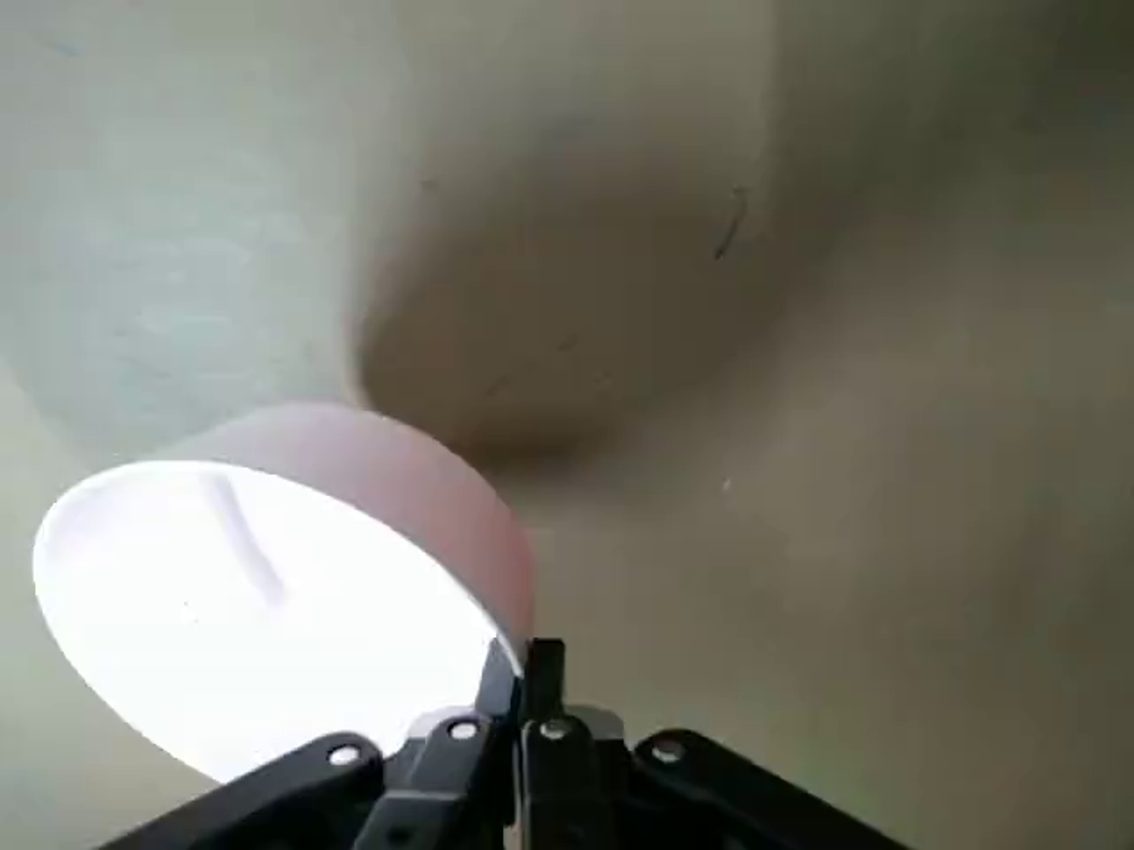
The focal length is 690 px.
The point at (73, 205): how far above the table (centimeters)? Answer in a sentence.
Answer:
Relative to the table, the height of the point at (73, 205) is 0.0 cm.
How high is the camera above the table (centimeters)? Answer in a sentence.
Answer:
The lens's height over the table is 19.3 cm.
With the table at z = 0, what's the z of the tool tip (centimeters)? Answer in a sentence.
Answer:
The tool tip's height over the table is 9.4 cm.
